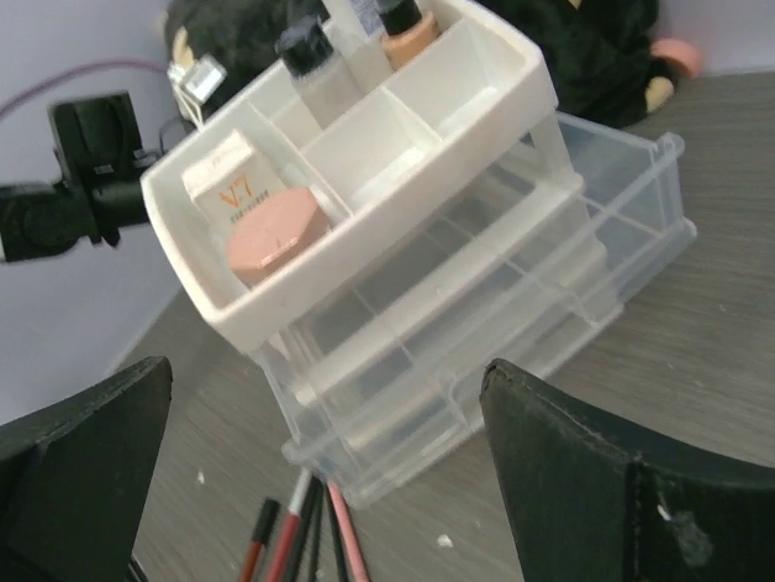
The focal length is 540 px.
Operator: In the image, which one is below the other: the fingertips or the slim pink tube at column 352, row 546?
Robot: the slim pink tube at column 352, row 546
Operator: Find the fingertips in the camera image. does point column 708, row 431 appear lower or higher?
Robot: lower
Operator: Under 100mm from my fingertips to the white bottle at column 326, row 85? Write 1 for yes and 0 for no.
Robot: 0
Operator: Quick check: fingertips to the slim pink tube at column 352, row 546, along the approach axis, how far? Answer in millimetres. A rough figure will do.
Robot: 36mm
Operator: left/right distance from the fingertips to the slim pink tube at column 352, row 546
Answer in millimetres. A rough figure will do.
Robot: 18mm right
